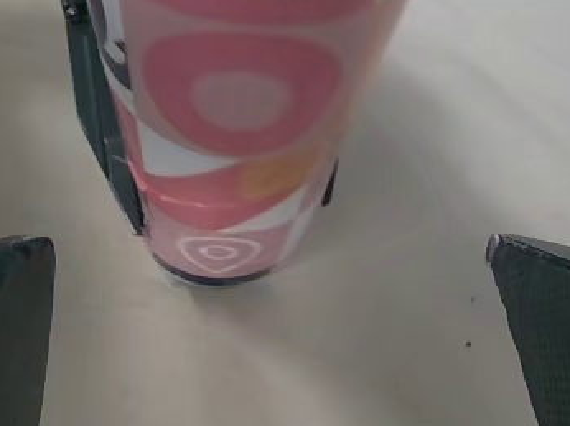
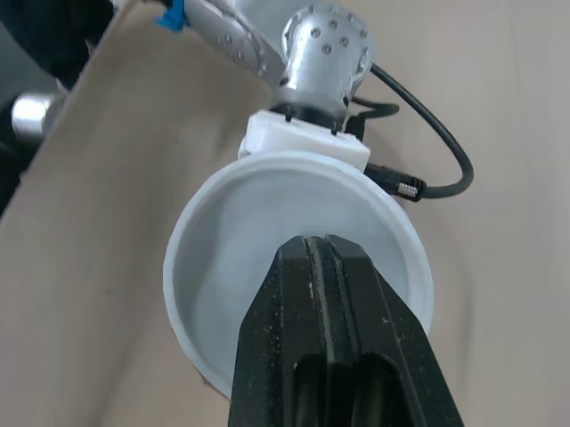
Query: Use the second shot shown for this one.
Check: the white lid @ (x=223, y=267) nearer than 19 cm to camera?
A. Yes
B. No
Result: A
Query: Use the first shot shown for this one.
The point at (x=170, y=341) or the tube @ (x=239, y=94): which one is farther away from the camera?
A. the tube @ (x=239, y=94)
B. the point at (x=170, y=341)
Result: B
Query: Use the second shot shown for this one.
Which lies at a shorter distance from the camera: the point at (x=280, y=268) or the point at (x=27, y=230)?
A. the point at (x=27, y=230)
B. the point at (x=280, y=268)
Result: B
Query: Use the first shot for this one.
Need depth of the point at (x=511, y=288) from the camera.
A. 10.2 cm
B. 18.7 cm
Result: A
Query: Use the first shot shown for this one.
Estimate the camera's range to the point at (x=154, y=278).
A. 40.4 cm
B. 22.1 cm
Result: B
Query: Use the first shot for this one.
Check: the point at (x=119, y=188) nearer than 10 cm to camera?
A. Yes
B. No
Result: B
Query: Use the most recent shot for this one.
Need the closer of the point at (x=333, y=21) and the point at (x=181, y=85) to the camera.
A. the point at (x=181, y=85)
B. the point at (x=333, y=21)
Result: B
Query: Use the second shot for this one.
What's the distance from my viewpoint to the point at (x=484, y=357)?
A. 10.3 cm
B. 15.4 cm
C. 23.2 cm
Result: C
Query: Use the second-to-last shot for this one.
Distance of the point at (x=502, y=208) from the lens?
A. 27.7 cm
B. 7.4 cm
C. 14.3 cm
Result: A
